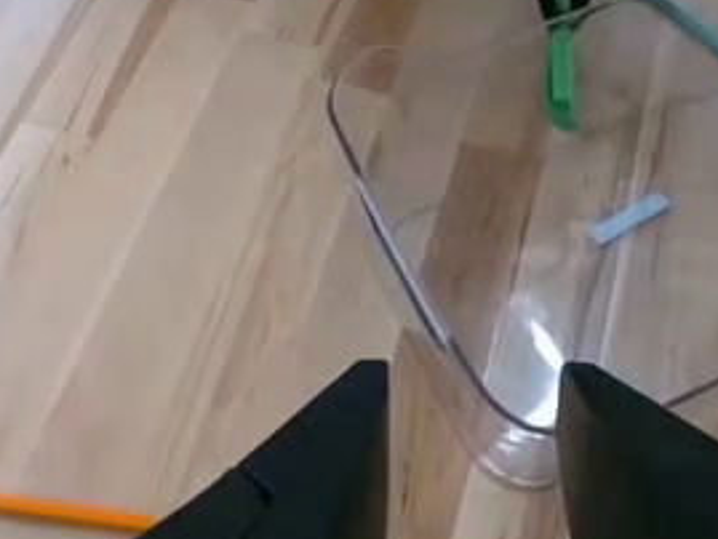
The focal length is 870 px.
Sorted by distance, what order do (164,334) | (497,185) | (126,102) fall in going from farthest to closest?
(126,102), (497,185), (164,334)

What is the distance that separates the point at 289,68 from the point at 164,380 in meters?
0.18

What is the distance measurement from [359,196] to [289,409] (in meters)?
0.11

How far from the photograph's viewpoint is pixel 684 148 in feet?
1.42

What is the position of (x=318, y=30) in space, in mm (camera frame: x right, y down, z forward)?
(-22, -133, 482)

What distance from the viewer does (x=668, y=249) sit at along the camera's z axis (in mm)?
406

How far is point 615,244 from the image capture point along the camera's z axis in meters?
0.41

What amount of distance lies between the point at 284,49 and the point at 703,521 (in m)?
0.44

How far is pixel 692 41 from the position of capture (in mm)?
468

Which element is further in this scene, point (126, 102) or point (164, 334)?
point (126, 102)

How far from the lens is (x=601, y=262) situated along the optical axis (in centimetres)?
40.4

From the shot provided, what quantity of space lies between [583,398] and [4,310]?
0.36m

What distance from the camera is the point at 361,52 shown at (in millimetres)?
473

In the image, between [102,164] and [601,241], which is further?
[102,164]

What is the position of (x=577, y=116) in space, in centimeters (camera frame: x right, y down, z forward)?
(11.5, -8.1, 44.7)

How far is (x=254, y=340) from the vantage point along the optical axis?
1.292 feet

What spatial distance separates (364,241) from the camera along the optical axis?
1.365ft

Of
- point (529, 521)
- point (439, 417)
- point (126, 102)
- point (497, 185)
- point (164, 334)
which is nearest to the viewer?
point (529, 521)

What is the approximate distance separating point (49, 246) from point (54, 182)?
3.7 cm

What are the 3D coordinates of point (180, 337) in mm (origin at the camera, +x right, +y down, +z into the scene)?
(-80, 31, 396)

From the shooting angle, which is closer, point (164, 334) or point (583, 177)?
point (164, 334)

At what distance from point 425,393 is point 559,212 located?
115mm

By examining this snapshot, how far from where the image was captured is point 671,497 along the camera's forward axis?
7.1 centimetres
